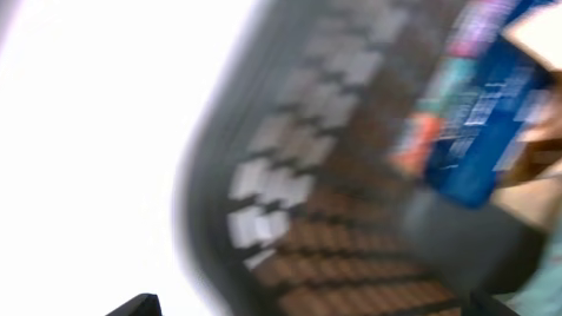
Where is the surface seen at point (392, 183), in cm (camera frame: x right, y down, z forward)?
(10.5, 2.4, 35.5)

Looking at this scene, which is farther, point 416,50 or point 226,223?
point 416,50

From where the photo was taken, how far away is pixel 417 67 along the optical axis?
31.8cm

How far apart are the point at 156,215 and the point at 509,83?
0.372 meters

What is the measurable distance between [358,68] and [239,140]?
10.9cm

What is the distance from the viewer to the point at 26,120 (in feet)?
1.188

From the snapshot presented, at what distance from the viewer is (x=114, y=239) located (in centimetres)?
43.0

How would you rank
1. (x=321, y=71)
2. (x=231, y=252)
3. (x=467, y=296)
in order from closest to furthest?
(x=231, y=252) < (x=321, y=71) < (x=467, y=296)

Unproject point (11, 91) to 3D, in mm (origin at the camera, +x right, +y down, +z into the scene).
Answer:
(-246, -61, 356)

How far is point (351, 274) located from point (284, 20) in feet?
0.602

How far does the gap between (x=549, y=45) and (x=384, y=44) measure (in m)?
0.108

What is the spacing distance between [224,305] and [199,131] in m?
0.114

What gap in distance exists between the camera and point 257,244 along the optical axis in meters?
0.254

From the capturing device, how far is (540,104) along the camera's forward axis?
277 mm

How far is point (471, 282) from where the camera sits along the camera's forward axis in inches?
13.30

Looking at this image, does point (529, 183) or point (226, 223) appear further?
point (529, 183)

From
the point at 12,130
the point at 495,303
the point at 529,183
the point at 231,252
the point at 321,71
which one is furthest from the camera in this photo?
the point at 12,130

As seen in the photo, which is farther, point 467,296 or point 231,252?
point 467,296

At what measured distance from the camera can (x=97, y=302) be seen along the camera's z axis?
0.452 meters

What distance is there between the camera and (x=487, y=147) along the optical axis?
0.947 feet

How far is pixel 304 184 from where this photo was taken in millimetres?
300

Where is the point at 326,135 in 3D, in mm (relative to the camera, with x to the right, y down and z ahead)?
(36, -18, 301)

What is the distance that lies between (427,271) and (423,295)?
54 mm
